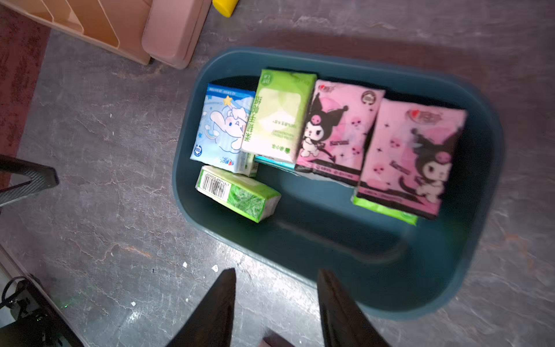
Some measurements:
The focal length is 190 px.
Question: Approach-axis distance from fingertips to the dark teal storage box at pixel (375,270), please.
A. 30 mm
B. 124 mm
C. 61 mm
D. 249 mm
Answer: C

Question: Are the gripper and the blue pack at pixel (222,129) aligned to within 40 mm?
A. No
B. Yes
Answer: A

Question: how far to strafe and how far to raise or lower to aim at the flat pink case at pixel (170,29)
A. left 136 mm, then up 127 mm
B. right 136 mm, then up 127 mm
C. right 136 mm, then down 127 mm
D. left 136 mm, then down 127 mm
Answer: A

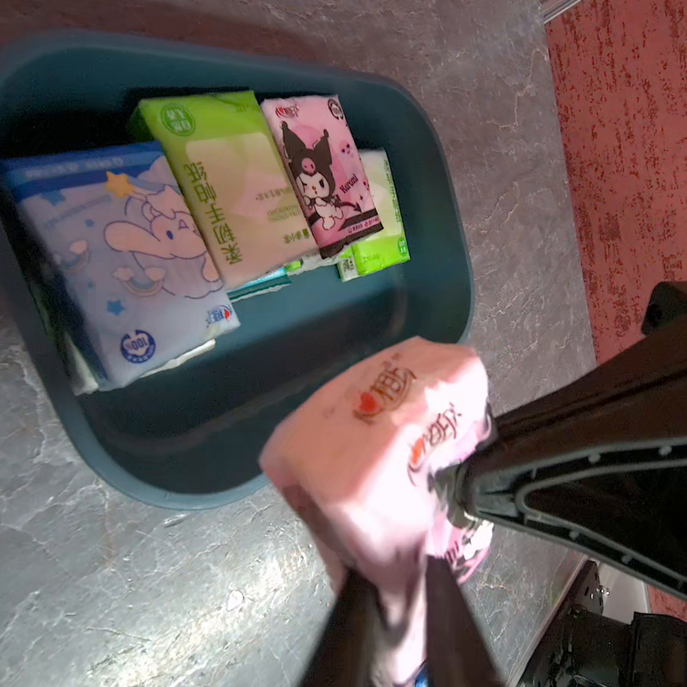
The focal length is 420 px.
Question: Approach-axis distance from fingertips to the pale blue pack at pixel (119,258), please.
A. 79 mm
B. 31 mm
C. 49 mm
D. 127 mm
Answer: A

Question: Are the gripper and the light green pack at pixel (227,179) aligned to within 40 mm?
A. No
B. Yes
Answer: A

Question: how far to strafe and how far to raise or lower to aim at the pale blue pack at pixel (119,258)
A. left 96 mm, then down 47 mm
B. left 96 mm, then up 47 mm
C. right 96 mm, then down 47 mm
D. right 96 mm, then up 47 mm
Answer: B

